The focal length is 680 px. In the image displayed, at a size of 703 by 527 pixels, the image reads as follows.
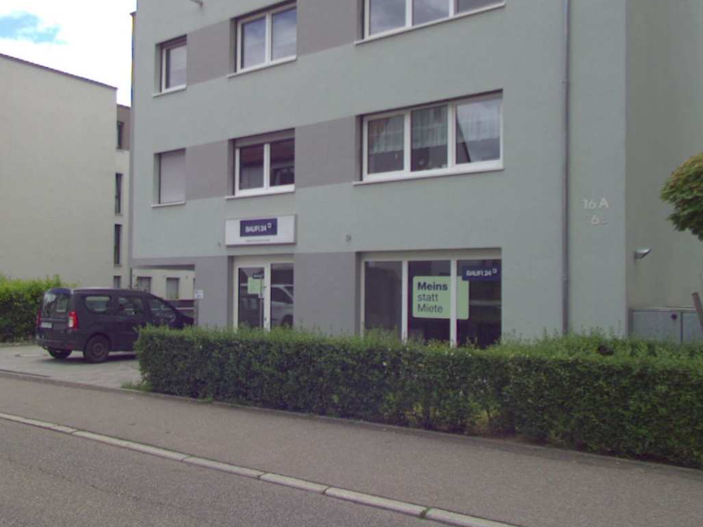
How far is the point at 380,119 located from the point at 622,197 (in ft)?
15.6

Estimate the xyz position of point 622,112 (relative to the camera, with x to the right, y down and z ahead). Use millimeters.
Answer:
(4033, -2235, 11207)

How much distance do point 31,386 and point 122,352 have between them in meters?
4.19

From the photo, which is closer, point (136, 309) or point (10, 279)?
point (136, 309)

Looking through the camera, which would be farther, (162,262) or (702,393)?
(162,262)

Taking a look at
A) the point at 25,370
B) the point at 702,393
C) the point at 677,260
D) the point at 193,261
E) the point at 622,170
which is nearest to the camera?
the point at 702,393

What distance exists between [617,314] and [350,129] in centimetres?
584

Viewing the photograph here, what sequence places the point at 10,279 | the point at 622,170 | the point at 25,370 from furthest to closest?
1. the point at 10,279
2. the point at 25,370
3. the point at 622,170

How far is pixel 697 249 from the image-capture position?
17.0m

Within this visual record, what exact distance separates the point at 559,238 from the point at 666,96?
174 inches

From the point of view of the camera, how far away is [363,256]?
13.8 m

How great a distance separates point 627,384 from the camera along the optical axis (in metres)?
6.59

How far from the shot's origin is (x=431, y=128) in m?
13.3

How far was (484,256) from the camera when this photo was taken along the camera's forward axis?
493 inches

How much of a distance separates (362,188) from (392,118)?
1.48 metres

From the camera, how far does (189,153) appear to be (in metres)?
16.1

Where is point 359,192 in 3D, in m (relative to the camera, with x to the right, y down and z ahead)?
(0.12, -1.35, 13.63)

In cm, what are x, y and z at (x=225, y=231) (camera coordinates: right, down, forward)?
(-289, -71, 1539)

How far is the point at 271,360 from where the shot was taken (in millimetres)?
8713

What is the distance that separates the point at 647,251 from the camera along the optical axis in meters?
11.6

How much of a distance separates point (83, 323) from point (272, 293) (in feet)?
13.5

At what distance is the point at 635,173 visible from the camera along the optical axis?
458 inches

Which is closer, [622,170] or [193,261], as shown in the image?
[622,170]
